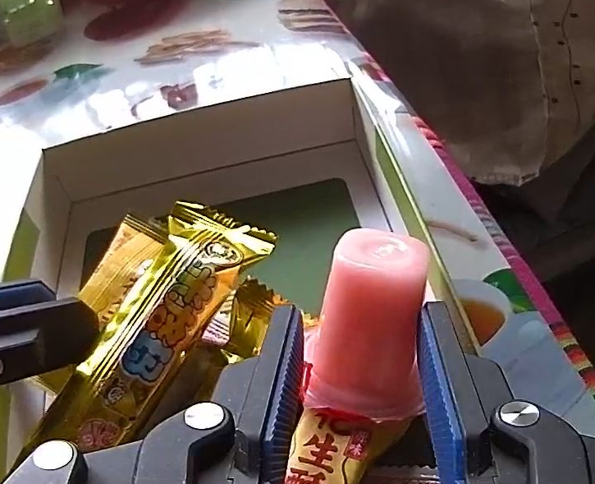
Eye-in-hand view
<question>Give the depth of the spot at (100, 406) relative to the camera. In centimeters, please. Answer in a sentence.</question>
<answer>The image puts the spot at (100, 406) at a depth of 12.3 centimetres.</answer>
<question>Give the depth of the spot at (9, 100) relative to the camera. In centimeters, please. Answer in a sentence.</question>
<answer>The image puts the spot at (9, 100) at a depth of 32.4 centimetres.</answer>
<question>Give the depth of the spot at (140, 32) relative to the camera. In centimeters, please. Answer in a sentence.</question>
<answer>The image puts the spot at (140, 32) at a depth of 35.7 centimetres.</answer>
<question>Give the depth of the spot at (468, 105) relative to the camera. In centimeters, please. Answer in a sentence.</question>
<answer>The image puts the spot at (468, 105) at a depth of 53.6 centimetres.</answer>
